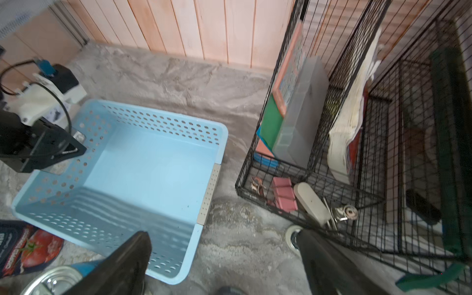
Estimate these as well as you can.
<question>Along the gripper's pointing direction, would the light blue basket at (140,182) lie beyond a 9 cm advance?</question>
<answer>Yep.</answer>
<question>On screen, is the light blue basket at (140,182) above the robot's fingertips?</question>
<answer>Yep.</answer>
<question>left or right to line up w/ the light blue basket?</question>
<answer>Left.</answer>
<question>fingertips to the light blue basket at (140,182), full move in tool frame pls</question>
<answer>Left by 18.1 cm, then down by 12.6 cm, then forward by 20.7 cm.</answer>
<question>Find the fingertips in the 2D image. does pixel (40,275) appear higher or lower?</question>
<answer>Lower.</answer>
